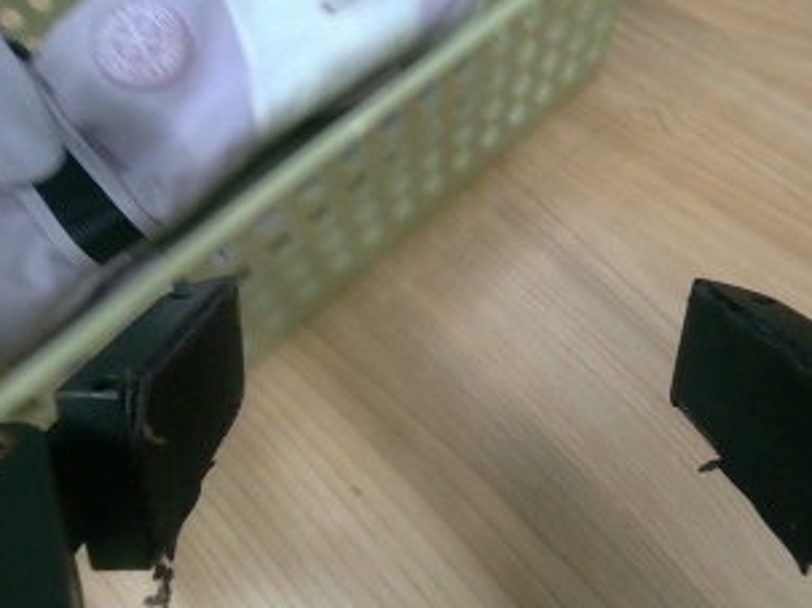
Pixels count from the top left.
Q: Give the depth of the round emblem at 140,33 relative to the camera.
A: 0.188 meters
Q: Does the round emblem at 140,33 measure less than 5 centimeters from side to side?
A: yes
